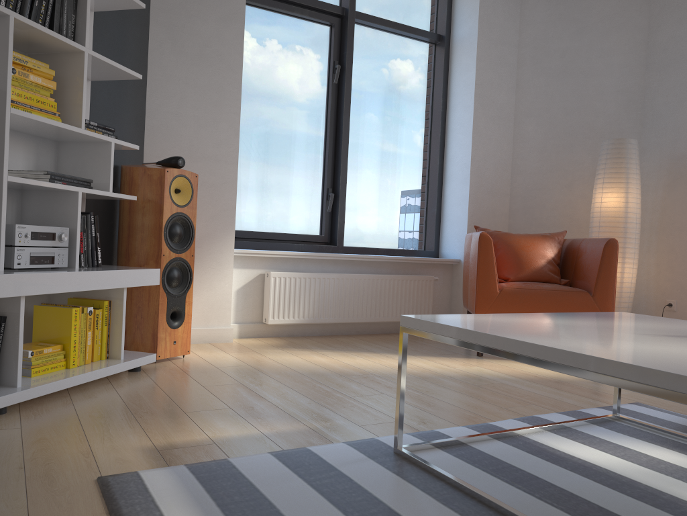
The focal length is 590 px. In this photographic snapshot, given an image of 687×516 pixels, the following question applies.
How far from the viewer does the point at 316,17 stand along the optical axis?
14.9 feet

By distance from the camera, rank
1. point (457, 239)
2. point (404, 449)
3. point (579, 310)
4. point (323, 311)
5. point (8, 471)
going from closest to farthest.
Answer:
point (8, 471) → point (404, 449) → point (579, 310) → point (323, 311) → point (457, 239)

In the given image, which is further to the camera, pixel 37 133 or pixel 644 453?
pixel 37 133

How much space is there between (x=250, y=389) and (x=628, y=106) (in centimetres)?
389

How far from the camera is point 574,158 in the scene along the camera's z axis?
489 cm

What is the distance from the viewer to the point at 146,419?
212 cm

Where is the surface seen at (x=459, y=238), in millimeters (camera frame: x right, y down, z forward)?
(950, -163, 4886)

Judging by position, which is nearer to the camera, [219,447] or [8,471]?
[8,471]

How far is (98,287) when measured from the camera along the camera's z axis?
2.50m

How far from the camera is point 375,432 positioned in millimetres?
2110

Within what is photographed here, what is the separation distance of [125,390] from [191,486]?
111 cm

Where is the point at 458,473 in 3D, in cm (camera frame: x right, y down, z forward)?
(33, 62, 172)

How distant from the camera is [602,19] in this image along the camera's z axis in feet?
15.8

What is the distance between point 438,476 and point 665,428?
116 centimetres

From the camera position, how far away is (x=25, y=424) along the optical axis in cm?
200

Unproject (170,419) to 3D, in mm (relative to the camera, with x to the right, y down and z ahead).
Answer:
(-621, 580, 2138)

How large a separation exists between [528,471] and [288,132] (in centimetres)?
331

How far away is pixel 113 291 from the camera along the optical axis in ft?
9.05

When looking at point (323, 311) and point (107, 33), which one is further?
point (323, 311)

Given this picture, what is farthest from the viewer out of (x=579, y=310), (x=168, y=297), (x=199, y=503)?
(x=579, y=310)

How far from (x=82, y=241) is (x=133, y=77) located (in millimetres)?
870

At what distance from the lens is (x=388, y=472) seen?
5.57 feet

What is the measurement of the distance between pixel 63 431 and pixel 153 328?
1.12 metres
